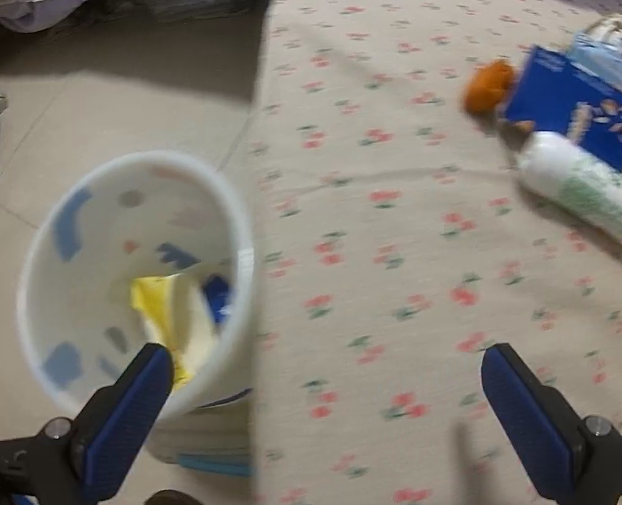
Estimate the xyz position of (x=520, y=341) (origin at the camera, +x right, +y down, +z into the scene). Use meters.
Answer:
(0.105, 0.046, 0.165)

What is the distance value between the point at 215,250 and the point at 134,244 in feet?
0.27

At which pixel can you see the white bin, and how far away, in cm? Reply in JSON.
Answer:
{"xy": [135, 281], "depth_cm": 32.1}

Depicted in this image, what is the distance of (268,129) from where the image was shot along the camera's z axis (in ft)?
0.79

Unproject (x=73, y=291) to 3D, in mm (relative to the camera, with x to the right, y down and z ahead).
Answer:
(-197, 33, 264)

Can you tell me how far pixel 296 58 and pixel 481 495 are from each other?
311 mm

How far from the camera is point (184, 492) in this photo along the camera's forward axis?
16.24 inches

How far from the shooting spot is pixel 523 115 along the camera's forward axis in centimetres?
19.3

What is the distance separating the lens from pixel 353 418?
0.16m

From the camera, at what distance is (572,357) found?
6.18 inches

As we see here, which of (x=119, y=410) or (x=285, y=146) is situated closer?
(x=119, y=410)

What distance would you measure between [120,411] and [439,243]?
167 millimetres

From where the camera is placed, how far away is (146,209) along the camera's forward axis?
0.29 m

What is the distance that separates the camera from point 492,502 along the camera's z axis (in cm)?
13.5

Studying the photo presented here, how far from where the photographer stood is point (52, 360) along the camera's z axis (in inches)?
8.20

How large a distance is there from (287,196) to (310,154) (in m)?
0.03

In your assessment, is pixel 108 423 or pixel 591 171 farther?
pixel 591 171

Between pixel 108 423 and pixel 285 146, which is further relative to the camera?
pixel 285 146
